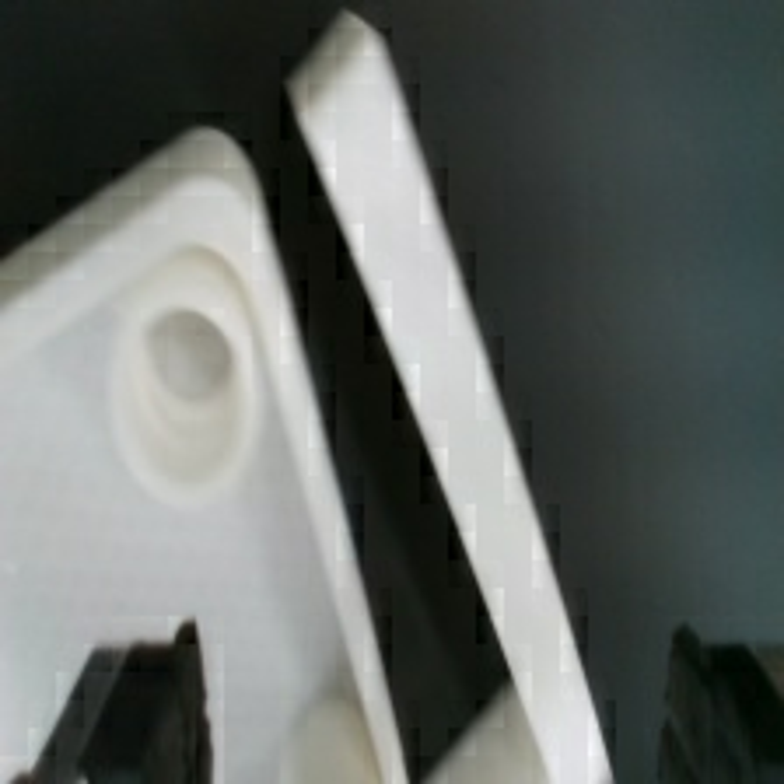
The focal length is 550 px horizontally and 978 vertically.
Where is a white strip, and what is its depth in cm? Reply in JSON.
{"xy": [348, 103], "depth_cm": 12.8}
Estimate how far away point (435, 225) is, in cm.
13.8
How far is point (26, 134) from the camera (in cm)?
13.3
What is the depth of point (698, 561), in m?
0.234
